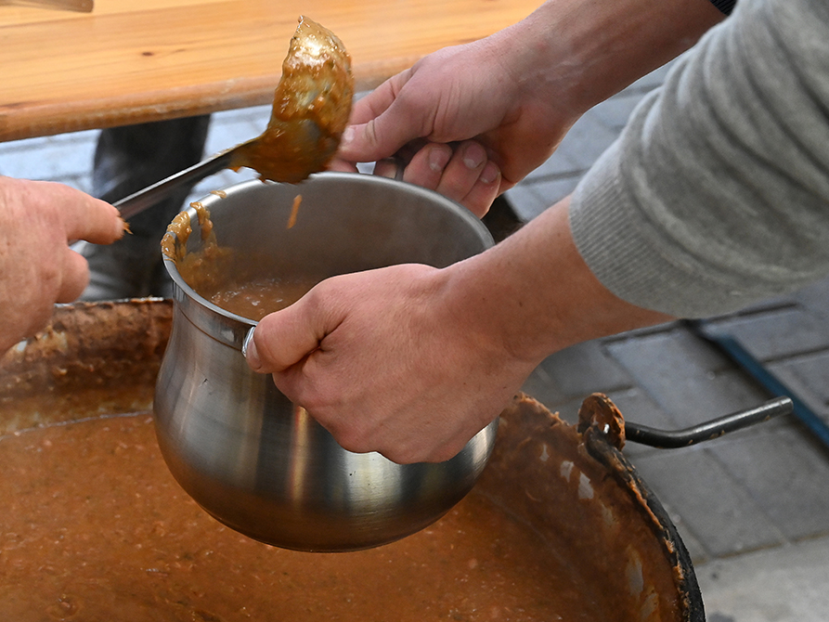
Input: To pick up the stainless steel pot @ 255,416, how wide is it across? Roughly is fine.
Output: ~17 centimeters.
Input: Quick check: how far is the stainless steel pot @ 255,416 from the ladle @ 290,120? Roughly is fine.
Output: ~15 centimeters.
